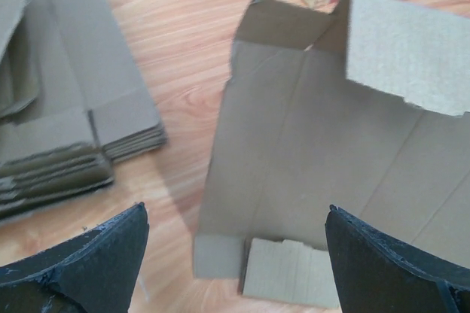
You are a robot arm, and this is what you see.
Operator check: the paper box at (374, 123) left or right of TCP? Easy: right.
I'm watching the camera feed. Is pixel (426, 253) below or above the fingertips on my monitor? In the shot, pixel (426, 253) is below the fingertips.
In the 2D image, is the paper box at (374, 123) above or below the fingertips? In the 2D image, the paper box at (374, 123) is above the fingertips.
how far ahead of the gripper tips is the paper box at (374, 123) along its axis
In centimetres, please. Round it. Looks like 7 centimetres.
